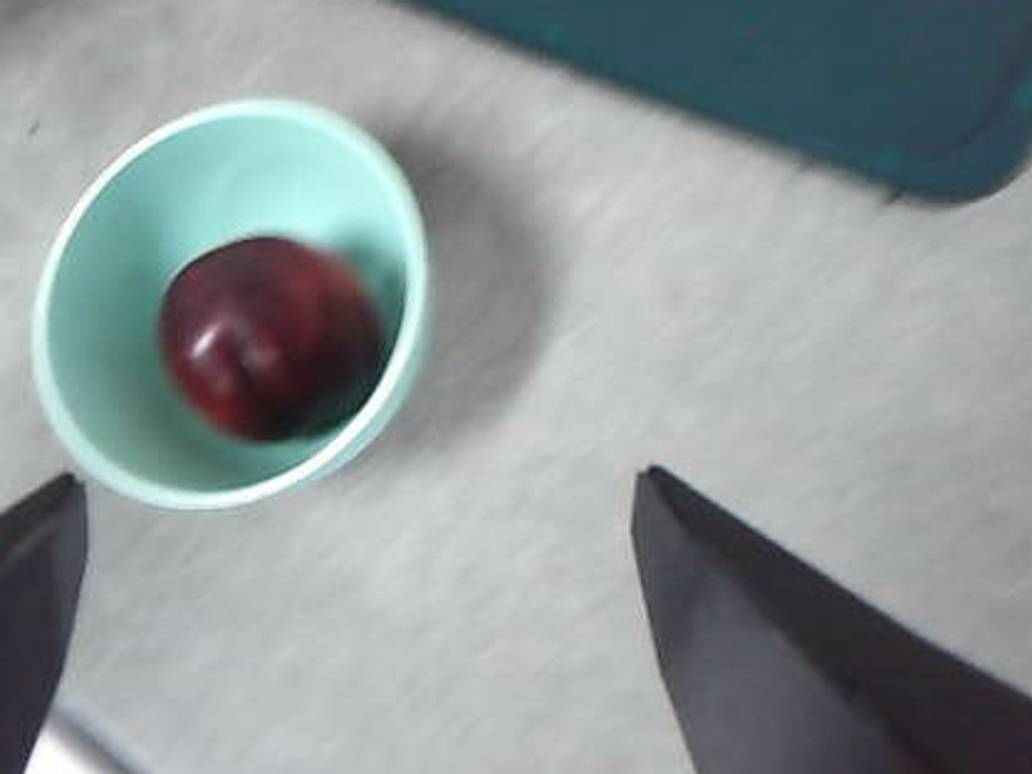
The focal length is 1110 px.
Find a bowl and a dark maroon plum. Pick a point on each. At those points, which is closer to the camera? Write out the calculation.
Bowl: pixel (241, 169), depth ≈ 35.6 cm
Dark maroon plum: pixel (268, 317), depth ≈ 30.5 cm
Comparison: 30.5 < 35.6
Closer to the camera: dark maroon plum
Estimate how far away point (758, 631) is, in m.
0.090
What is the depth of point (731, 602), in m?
0.094
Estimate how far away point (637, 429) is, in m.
0.317
